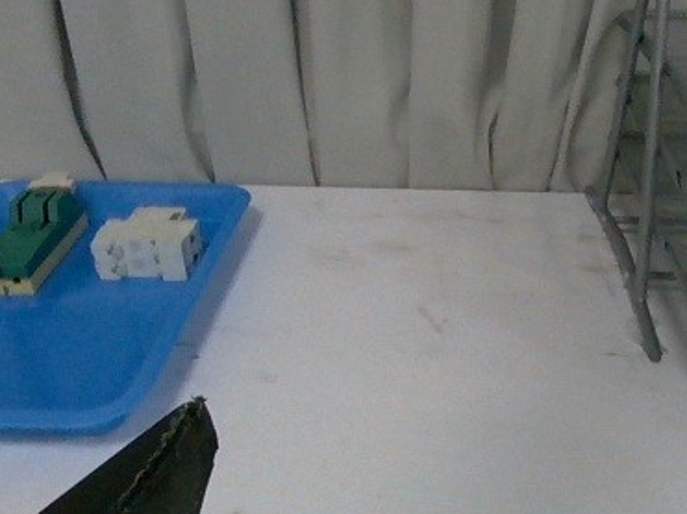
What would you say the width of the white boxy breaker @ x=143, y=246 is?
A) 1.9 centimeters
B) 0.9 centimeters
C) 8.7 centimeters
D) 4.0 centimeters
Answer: C
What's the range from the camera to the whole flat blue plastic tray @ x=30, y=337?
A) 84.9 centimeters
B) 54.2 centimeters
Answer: B
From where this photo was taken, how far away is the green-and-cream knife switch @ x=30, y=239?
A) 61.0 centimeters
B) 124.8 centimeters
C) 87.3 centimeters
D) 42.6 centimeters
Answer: A
